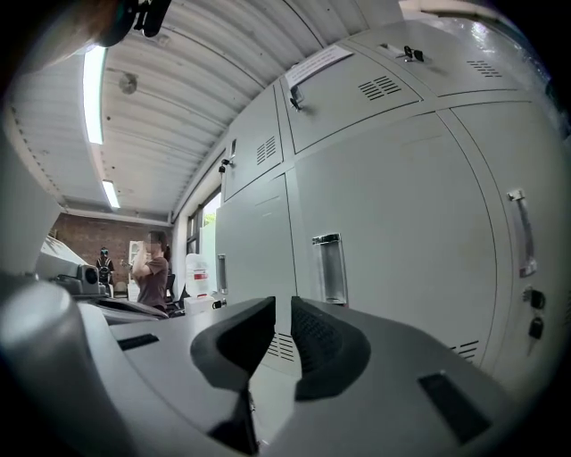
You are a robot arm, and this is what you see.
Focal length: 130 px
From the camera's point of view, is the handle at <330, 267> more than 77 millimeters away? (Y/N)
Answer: Y.
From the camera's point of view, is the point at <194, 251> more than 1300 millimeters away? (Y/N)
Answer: Y.
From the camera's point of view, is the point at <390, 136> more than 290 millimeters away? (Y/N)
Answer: N.
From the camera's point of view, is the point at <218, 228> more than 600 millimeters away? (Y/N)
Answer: N.
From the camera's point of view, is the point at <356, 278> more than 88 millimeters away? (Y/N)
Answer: Y.
